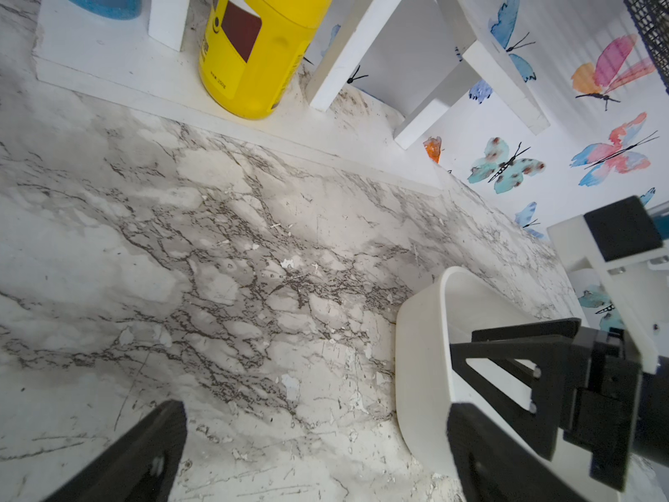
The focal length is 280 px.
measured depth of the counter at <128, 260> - 163 mm
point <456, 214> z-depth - 479 mm
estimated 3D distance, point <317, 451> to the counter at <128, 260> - 167 mm
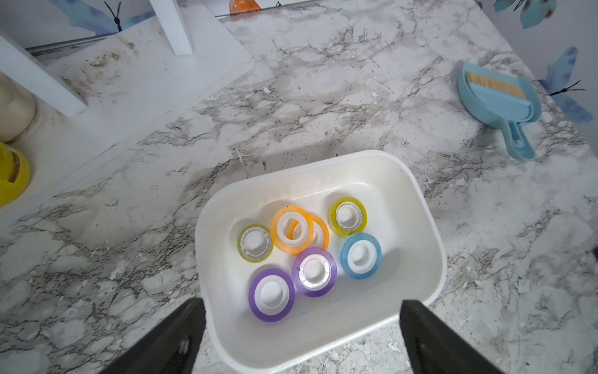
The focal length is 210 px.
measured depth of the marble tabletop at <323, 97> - 334 mm
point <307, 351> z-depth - 188 mm
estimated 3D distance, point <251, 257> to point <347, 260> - 115 mm
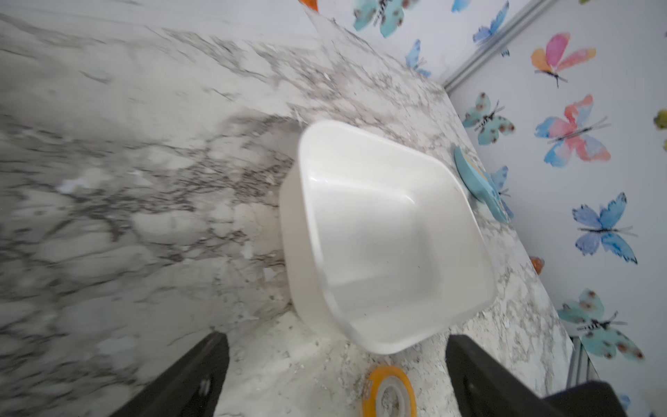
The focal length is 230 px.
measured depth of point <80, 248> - 123 mm
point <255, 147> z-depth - 213 mm
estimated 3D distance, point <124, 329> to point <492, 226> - 594 mm
